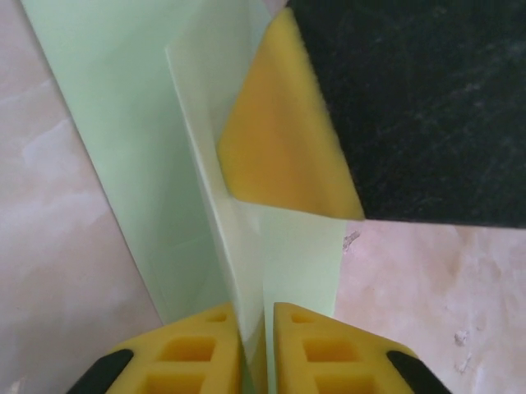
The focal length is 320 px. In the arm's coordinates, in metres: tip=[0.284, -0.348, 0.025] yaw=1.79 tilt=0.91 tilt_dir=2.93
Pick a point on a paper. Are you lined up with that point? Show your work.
Paper: at (280, 254)
Where the gripper would land, going straight down: (260, 317)
Gap right in the image ≈ 0.012 m
Gap up in the image ≈ 0.020 m
Image right, in the arm's axes = (cos(yaw), sin(yaw)) = (cos(1.79), sin(1.79)) = (-0.217, 0.976)
Image up, in the arm's axes = (-sin(yaw), cos(yaw)) = (-0.976, -0.217)
Move = gap right · image right + gap up · image up = 0.012 · (-0.217, 0.976) + 0.020 · (-0.976, -0.217) = (-0.022, 0.007) m
Target = tip + move = (0.284, -0.348) + (-0.022, 0.007) = (0.262, -0.341) m
Distance to move = √((-0.022)² + 0.007²) = 0.023 m
Lined up (within 0.02 m)? 0.023 ≥ 0.02, so no
